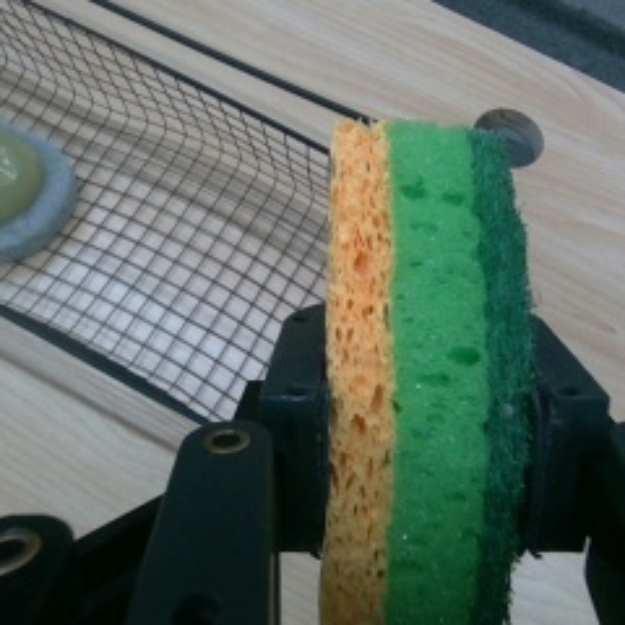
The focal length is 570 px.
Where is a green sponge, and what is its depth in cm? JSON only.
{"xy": [449, 378], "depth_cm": 7.3}
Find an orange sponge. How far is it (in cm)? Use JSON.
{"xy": [355, 378], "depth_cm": 7.6}
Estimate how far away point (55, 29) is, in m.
0.378
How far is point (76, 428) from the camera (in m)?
0.296
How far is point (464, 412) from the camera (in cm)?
7.2
